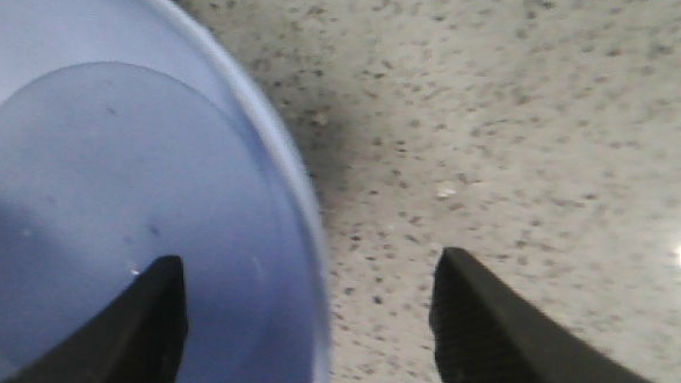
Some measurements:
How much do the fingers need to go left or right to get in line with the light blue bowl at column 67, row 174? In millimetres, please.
I'd say 77 millimetres to the left.
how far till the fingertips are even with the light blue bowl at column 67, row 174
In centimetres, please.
Something like 6.8 centimetres.
